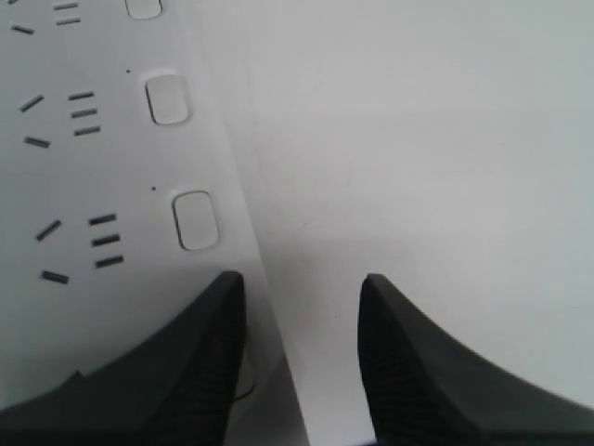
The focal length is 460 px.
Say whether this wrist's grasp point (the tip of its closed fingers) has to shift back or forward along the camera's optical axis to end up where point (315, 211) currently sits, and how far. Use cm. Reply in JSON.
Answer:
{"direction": "forward", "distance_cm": 3.6}

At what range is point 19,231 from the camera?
0.389 feet

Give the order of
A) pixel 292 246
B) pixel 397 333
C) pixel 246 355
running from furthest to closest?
pixel 292 246 → pixel 246 355 → pixel 397 333

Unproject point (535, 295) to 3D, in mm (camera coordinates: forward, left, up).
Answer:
(155, -81, -31)

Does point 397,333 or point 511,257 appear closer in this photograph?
point 397,333

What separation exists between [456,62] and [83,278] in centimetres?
15.1

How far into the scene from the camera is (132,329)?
11.5cm

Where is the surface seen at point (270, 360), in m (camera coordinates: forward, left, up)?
(0.120, 0.007, -0.041)

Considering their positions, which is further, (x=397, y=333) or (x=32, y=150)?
(x=32, y=150)

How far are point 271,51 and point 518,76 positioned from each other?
96 millimetres

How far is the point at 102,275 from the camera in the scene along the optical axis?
11.8cm

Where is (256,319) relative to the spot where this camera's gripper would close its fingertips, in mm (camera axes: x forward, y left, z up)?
(2, 12, 3)

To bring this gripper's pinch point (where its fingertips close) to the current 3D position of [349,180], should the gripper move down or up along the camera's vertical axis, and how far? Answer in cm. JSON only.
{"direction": "up", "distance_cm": 4.1}

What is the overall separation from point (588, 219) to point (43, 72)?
186 millimetres

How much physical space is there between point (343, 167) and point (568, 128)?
8.9 cm

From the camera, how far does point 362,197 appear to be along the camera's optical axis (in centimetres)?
16.0

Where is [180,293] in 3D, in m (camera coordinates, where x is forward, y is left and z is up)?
(0.120, 0.030, -0.024)

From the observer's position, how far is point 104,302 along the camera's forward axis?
0.116 metres

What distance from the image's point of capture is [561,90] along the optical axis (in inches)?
7.08

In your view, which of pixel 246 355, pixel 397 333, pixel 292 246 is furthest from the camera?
pixel 292 246

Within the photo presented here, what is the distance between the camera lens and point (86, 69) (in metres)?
0.136

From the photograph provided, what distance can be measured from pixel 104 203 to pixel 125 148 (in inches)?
0.67

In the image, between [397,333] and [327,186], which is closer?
[397,333]

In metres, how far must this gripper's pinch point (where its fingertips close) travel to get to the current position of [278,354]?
0.009

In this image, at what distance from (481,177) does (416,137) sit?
27mm

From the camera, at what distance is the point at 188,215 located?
0.127 metres

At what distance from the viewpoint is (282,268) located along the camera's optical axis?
0.488 feet
